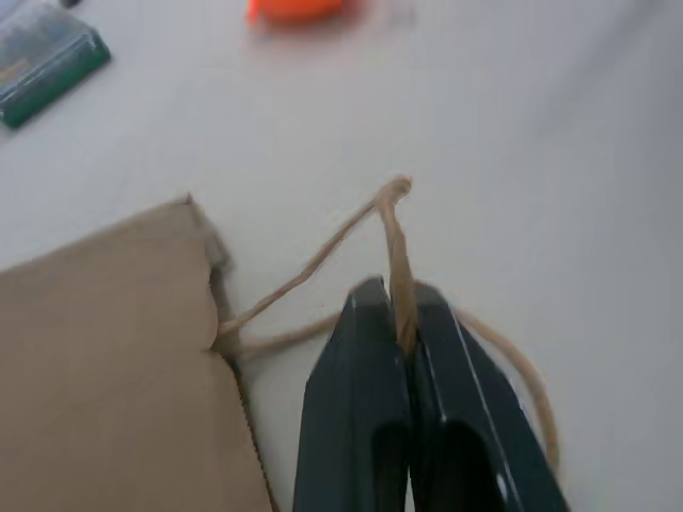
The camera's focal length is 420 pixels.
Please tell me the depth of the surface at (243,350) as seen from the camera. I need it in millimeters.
148mm
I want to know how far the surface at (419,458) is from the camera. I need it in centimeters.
6.3cm
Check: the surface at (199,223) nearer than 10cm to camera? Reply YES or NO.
NO
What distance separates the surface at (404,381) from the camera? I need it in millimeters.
62mm
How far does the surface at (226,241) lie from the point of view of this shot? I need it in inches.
7.0in
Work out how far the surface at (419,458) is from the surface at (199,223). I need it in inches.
5.6in
